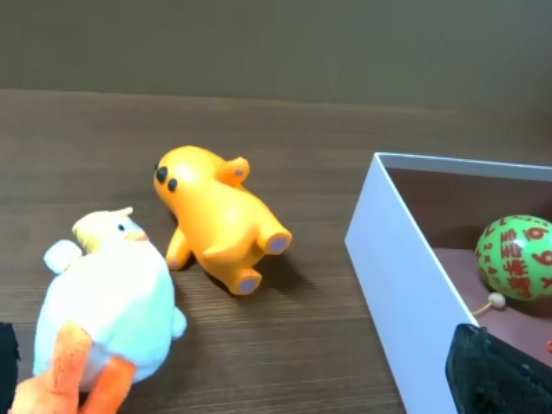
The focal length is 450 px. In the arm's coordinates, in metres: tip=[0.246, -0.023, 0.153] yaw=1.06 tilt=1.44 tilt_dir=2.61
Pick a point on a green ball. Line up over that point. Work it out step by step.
Green ball: at (525, 247)
Where the gripper would land: below the picture
Gap right in the picture ≈ 0.226 m
Gap up in the picture ≈ 0.185 m
Picture right, in the arm's axes = (cos(yaw), sin(yaw)) = (cos(1.06), sin(1.06)) = (0.489, 0.872)
Picture up, in the arm's axes = (-sin(yaw), cos(yaw)) = (-0.872, 0.489)
Move = gap right × picture right + gap up × picture up = 0.226 × (0.489, 0.872) + 0.185 × (-0.872, 0.489) = (-0.051, 0.288) m
Goal = tip + move = (0.246, -0.023) + (-0.051, 0.288) = (0.195, 0.265) m
Length of the move = √((-0.051)² + 0.288²) = 0.292 m
Lined up before moving (within 0.02 m)? 0.292 ≥ 0.02, so no
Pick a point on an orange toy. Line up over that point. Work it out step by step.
Orange toy: at (228, 231)
Where the gripper would land: below the picture
Gap right in the picture ≈ 0.010 m
Gap up in the picture ≈ 0.177 m
Picture right, in the arm's axes = (cos(yaw), sin(yaw)) = (cos(1.06), sin(1.06)) = (0.489, 0.872)
Picture up, in the arm's axes = (-sin(yaw), cos(yaw)) = (-0.872, 0.489)
Move = gap right × picture right + gap up × picture up = 0.010 × (0.489, 0.872) + 0.177 × (-0.872, 0.489) = (-0.149, 0.095) m
Goal = tip + move = (0.246, -0.023) + (-0.149, 0.095) = (0.097, 0.072) m
Length of the move = √((-0.149)² + 0.095²) = 0.177 m
Lined up before moving (within 0.02 m)? 0.177 ≥ 0.02, so no
